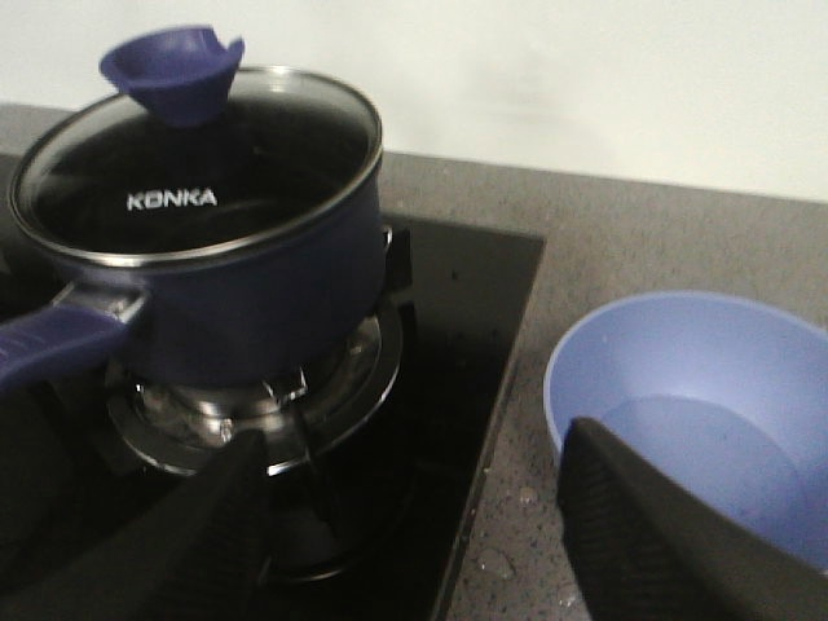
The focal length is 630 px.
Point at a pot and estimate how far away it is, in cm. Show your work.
Pixel: (256, 285)
Edges: (11, 208), (377, 206)
Span in the image = √((377 − 11)² + (208 − 206)²) = 366 px
Real span ≈ 15.3 cm
Distance = focal length × real span / span in the image = 630 × 15.3 / 366 = 26.3 cm
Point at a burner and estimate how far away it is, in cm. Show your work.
Pixel: (305, 410)
Edges: (121, 436), (397, 370)
Span in the image = √((397 − 121)² + (436 − 370)²) = 284 px
Real span ≈ 15.4 cm
Distance = focal length × real span / span in the image = 630 × 15.4 / 284 = 34.2 cm
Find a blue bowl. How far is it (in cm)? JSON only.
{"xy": [708, 382], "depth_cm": 33.5}
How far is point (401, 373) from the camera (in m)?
0.378
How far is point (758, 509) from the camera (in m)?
0.303
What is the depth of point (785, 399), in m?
0.313
